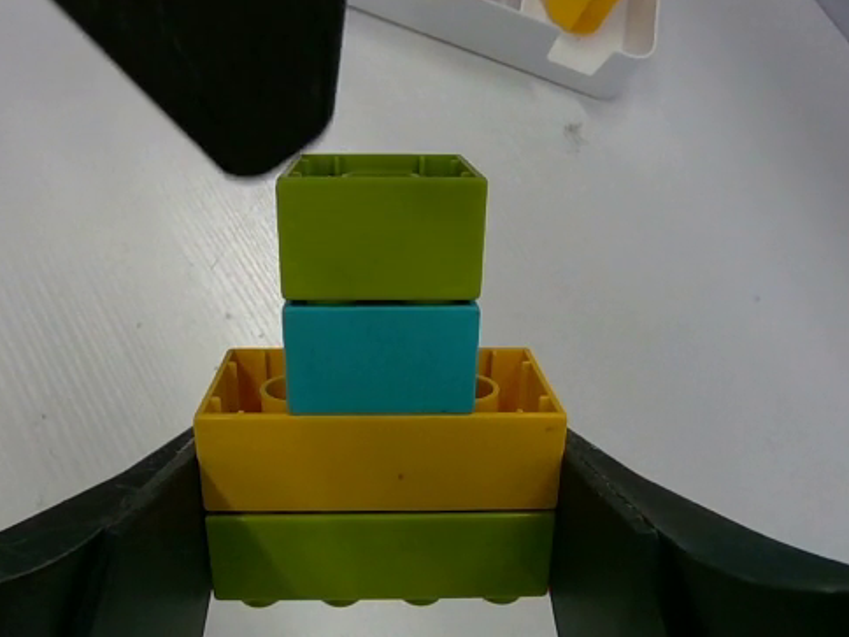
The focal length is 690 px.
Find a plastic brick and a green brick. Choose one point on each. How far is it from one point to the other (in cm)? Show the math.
Plastic brick: pixel (272, 460), depth ≈ 11.9 cm
Green brick: pixel (374, 227), depth ≈ 10.6 cm
Offset in the image plane ≈ 4.2 cm
Depth offset = 11.9 − 10.6 = 1.3 cm
Distance = √(offset in the image plane² + depth offset²) = √(4.2² + 1.3²) = 4.4 cm
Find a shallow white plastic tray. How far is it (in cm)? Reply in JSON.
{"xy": [502, 25], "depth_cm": 37.9}
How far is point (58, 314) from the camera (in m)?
0.30
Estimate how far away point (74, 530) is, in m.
0.09
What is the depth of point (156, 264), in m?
0.32
